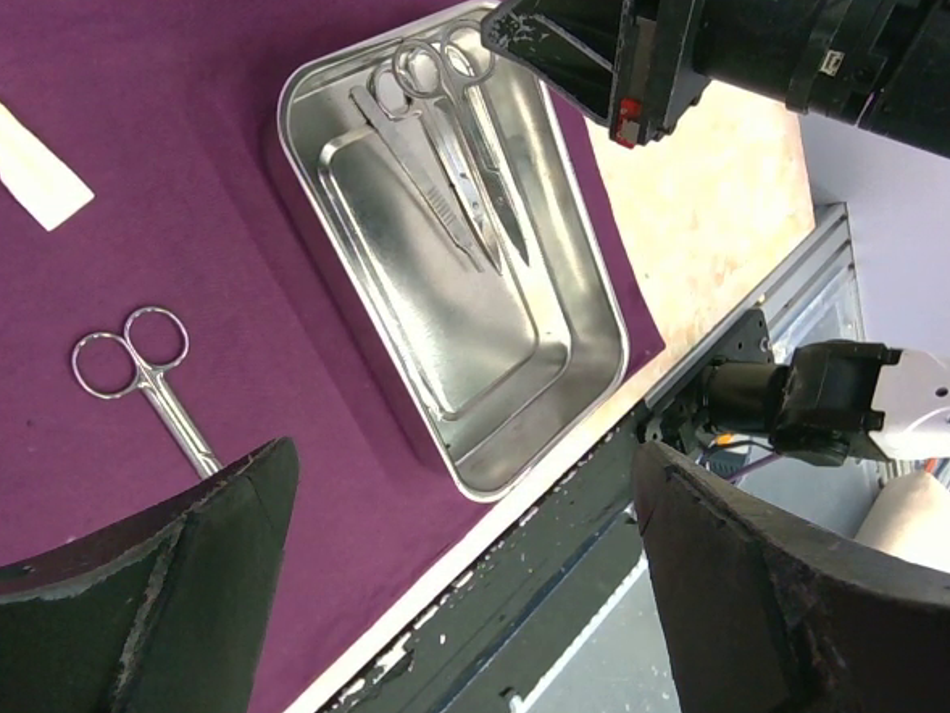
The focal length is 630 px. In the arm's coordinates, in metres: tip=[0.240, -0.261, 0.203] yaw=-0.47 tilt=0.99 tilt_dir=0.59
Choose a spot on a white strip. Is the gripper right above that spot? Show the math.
White strip: at (42, 183)
Going straight down, the gripper lands at: (234, 401)
Gap right in the image ≈ -0.076 m
Gap up in the image ≈ 0.093 m
Image right, in the arm's axes = (cos(yaw), sin(yaw)) = (cos(-0.47), sin(-0.47)) = (0.892, -0.453)
Image up, in the arm's axes = (-sin(yaw), cos(yaw)) = (0.453, 0.892)
Move = gap right × image right + gap up × image up = -0.076 × (0.892, -0.453) + 0.093 × (0.453, 0.892) = (-0.026, 0.117) m
Goal = tip + move = (0.240, -0.261) + (-0.026, 0.117) = (0.214, -0.144) m
Length of the move = √((-0.026)² + 0.117²) = 0.120 m
Lined up (within 0.02 m)? 0.120 ≥ 0.02, so no
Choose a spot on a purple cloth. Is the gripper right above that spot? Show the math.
Purple cloth: at (147, 86)
Going straight down, the gripper lands at: (234, 401)
Gap right in the image ≈ -0.037 m
Gap up in the image ≈ 0.138 m
Image right, in the arm's axes = (cos(yaw), sin(yaw)) = (cos(-0.47), sin(-0.47)) = (0.892, -0.453)
Image up, in the arm's axes = (-sin(yaw), cos(yaw)) = (0.453, 0.892)
Move = gap right × image right + gap up × image up = -0.037 × (0.892, -0.453) + 0.138 × (0.453, 0.892) = (0.030, 0.140) m
Goal = tip + move = (0.240, -0.261) + (0.030, 0.140) = (0.270, -0.121) m
Length of the move = √(0.030² + 0.140²) = 0.143 m
Lined up (within 0.02 m)? 0.143 ≥ 0.02, so no
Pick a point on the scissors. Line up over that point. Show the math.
Scissors: at (429, 73)
Going straight down, the gripper lands at: (234, 401)
Gap right in the image ≈ 0.109 m
Gap up in the image ≈ 0.179 m
Image right, in the arm's axes = (cos(yaw), sin(yaw)) = (cos(-0.47), sin(-0.47)) = (0.892, -0.453)
Image up, in the arm's axes = (-sin(yaw), cos(yaw)) = (0.453, 0.892)
Move = gap right × image right + gap up × image up = 0.109 × (0.892, -0.453) + 0.179 × (0.453, 0.892) = (0.178, 0.110) m
Goal = tip + move = (0.240, -0.261) + (0.178, 0.110) = (0.418, -0.151) m
Length of the move = √(0.178² + 0.110²) = 0.209 m
Already lined up (within 0.02 m)? 0.209 ≥ 0.02, so no
